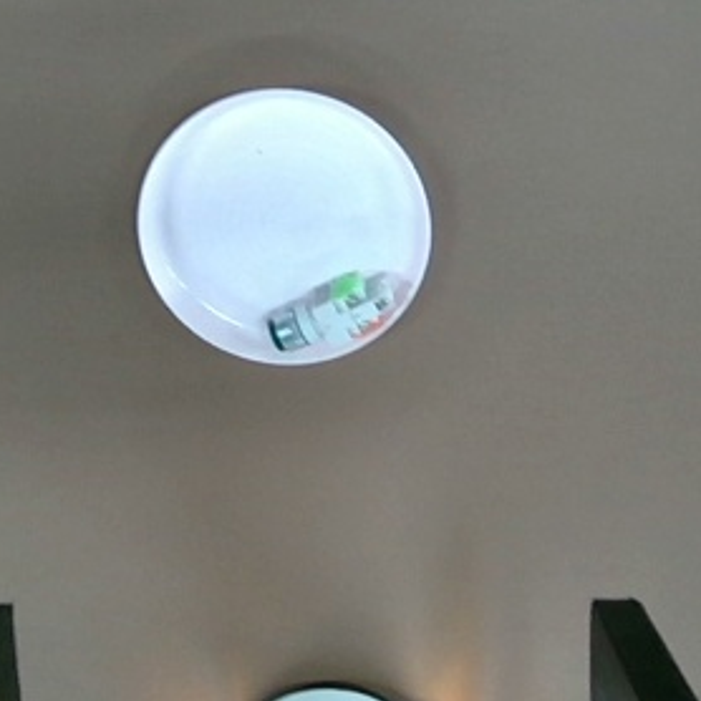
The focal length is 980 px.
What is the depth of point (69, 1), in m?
0.58
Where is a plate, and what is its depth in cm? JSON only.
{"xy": [281, 195], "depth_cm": 62.3}
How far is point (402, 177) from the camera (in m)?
0.61
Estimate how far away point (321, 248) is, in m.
0.64
